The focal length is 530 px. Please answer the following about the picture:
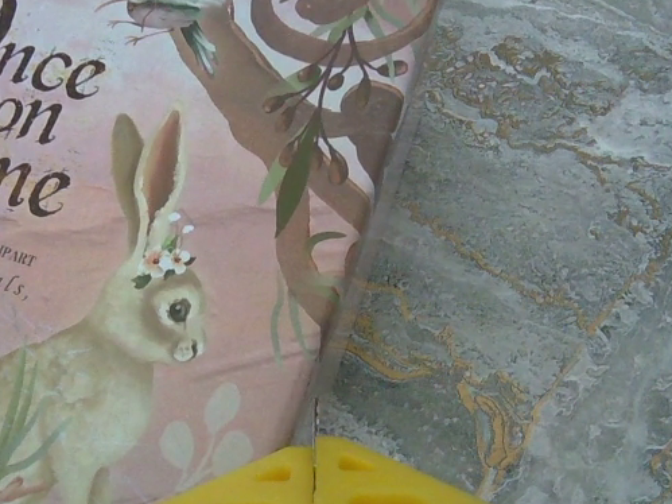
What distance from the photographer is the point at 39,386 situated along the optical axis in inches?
3.82

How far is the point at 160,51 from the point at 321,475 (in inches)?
3.54

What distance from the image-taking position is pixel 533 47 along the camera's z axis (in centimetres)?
21.0

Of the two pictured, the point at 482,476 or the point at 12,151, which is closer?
the point at 12,151

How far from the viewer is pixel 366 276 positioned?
0.187 meters

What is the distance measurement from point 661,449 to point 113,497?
0.526 feet

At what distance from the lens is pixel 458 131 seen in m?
0.202

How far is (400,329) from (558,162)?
3.31 inches

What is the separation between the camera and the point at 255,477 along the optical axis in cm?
7.6

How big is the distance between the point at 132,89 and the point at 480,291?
0.127m

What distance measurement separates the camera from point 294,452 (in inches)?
3.34

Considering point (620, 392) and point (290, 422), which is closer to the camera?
point (290, 422)

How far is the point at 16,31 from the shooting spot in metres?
0.115

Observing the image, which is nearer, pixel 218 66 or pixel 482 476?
pixel 218 66

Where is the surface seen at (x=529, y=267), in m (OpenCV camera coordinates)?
(0.066, 0.005, 0.184)

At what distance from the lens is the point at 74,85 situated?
0.110m

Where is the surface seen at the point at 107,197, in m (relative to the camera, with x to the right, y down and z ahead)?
(-0.048, -0.011, 0.107)

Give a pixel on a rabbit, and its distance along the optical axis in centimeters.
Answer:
[138, 337], 9.8 centimeters
